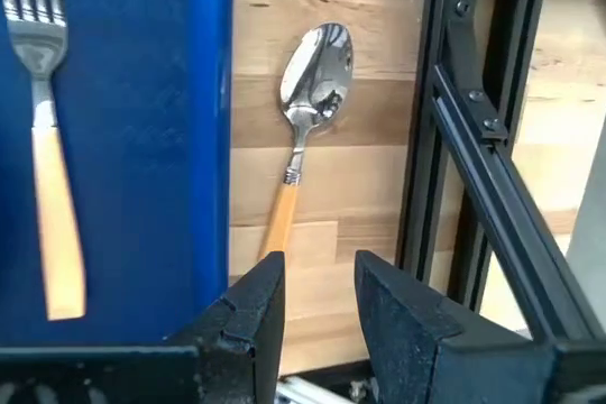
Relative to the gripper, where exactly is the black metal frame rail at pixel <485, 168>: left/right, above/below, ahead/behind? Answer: 9.8 centimetres right / 0.3 centimetres up / 10.0 centimetres forward
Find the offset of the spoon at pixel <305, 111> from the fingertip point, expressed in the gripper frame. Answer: 0.0 centimetres left / 2.9 centimetres up / 13.7 centimetres forward
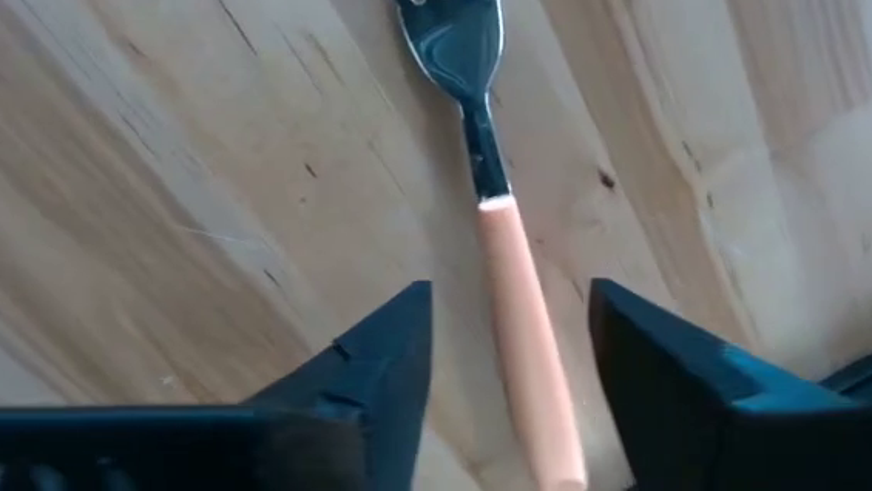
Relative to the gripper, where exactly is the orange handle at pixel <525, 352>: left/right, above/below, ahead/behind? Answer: 0.7 centimetres right / 3.8 centimetres down / 3.4 centimetres forward
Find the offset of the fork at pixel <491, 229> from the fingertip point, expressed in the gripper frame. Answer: 0.4 centimetres left / 0.2 centimetres up / 3.6 centimetres forward
